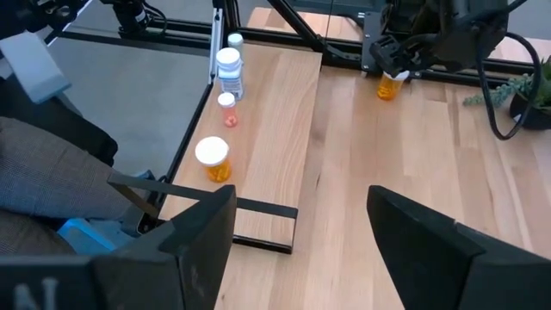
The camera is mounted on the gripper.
### In this picture, the near-edge bottles at column 213, row 159 is left of the gripper or right?
left

### Report the distance the near-edge bottles at column 213, row 159 lies ahead of the fingertips along the gripper's heading. Report lengths in mm. No need to be exact. Number only.
252

